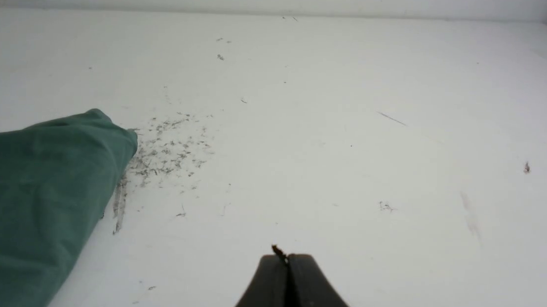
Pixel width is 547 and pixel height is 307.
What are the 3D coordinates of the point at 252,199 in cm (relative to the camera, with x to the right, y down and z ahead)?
(-1.8, 3.9, 37.2)

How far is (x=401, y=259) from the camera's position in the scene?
322mm

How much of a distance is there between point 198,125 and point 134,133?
73 mm

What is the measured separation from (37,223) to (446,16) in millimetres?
695

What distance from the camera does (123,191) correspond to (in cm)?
37.9

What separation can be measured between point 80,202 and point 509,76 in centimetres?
53.5

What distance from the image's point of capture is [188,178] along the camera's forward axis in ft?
1.294

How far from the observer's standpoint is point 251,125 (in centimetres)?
46.9

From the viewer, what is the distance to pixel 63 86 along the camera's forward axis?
1.731 feet

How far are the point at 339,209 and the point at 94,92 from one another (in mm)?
323

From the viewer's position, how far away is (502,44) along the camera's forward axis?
0.675 m

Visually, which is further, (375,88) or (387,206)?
(375,88)

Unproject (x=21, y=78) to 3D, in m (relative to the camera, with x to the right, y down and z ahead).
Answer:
(-0.301, -0.090, 0.542)

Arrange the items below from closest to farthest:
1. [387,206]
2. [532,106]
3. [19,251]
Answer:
[19,251]
[387,206]
[532,106]

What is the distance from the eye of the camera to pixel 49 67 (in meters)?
0.567

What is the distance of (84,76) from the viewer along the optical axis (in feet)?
1.808

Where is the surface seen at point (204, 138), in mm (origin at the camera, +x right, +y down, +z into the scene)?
(-69, -15, 447)

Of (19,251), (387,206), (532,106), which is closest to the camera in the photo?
(19,251)

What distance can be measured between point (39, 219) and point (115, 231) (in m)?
0.065

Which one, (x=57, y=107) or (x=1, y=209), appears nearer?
(x=1, y=209)

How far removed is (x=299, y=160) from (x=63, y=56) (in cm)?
37.4

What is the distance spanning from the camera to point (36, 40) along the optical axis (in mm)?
637

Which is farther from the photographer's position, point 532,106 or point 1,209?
point 532,106
